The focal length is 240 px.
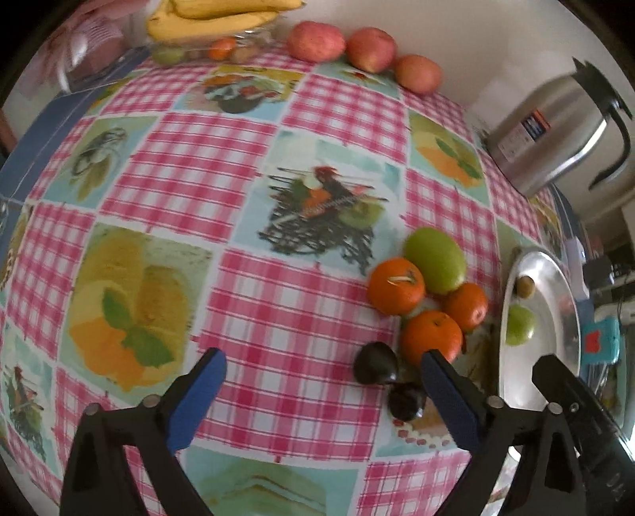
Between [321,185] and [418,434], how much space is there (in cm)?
20.4

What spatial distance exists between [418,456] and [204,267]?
20.6 centimetres

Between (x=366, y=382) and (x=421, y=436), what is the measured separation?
2.96 inches

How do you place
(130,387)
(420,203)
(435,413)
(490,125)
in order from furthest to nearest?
(490,125)
(420,203)
(435,413)
(130,387)

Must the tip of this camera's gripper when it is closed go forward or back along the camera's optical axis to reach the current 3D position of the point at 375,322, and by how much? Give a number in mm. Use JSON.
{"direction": "forward", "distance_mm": 30}

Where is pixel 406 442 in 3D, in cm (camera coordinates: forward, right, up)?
(14.1, 6.2, -11.8)

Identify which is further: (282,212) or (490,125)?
(490,125)

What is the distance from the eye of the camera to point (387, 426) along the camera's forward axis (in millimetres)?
142

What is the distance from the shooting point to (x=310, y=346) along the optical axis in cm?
14.6

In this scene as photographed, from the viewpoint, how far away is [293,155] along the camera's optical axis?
0.181 m

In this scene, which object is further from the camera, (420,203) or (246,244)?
(420,203)

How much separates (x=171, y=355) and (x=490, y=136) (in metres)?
0.479

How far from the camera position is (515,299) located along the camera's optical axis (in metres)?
0.201

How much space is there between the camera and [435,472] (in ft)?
0.450

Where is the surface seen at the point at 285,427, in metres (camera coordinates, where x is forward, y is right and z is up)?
(0.128, -0.022, -0.090)

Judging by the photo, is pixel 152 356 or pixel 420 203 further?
pixel 420 203

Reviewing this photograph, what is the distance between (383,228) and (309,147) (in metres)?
0.094

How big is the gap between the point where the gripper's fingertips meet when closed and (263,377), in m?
0.042

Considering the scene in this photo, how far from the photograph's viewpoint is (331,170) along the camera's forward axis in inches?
7.30

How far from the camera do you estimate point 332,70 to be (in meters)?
0.239

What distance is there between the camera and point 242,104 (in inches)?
7.32

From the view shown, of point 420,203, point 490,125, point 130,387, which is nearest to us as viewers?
point 130,387

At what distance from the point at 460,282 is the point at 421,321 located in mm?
44

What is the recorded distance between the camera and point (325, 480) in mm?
122

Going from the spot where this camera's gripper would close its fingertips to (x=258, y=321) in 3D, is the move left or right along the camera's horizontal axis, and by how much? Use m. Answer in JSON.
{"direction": "left", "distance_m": 0.038}

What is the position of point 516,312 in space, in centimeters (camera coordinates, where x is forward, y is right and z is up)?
(15.5, 16.3, -2.7)

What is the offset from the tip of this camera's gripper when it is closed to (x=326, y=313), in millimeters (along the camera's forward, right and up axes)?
(24, 3, 13)
